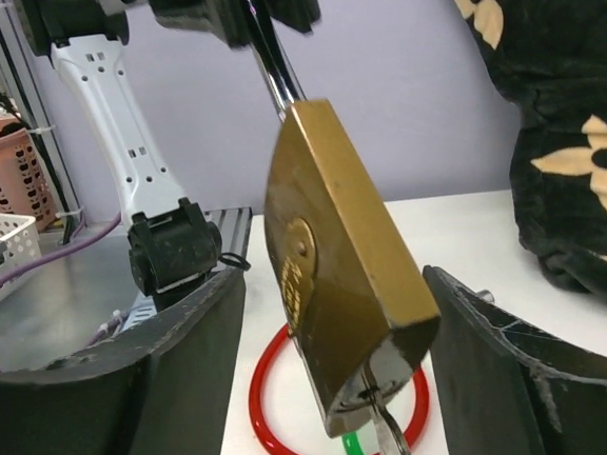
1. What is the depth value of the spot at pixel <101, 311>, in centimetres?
About 59.5cm.
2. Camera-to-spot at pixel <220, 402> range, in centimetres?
11.9cm from the camera.
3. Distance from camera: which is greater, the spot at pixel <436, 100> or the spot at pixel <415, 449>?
Looks like the spot at pixel <436, 100>.
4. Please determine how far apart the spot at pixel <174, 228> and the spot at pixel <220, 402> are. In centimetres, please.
Estimated: 36.3cm.
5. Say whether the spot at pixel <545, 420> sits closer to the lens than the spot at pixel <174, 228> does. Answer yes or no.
Yes
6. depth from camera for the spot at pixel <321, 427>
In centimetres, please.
About 40.3cm.
